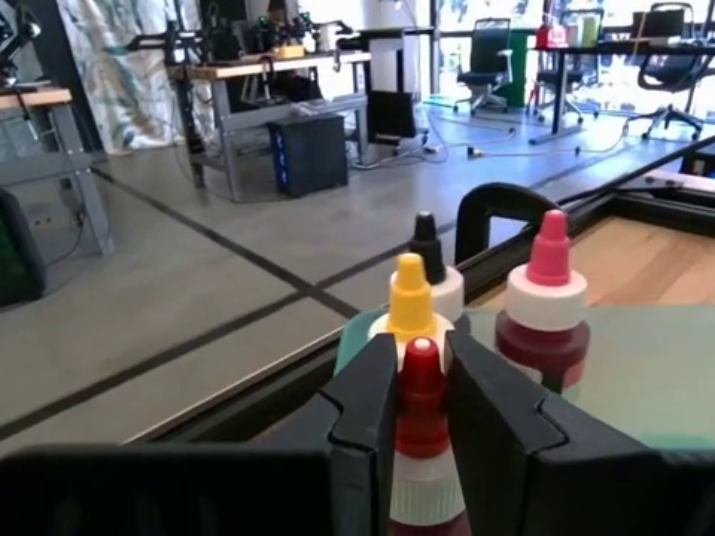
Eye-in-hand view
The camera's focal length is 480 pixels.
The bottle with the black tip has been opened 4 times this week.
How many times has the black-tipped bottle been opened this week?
It has been opened 4 times this week.
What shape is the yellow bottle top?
Tapered, like a stepped cone
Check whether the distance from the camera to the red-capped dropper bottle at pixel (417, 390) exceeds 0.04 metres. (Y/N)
Y
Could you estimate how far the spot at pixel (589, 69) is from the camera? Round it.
4.24 metres
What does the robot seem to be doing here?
Gripping a bottle by its cap
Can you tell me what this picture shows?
A black gripper holds the red cap of a small bottle, with other color-capped bottles nearby and a workshop-like office with desks and chairs in the background.
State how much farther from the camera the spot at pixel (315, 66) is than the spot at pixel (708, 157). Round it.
1.48 metres
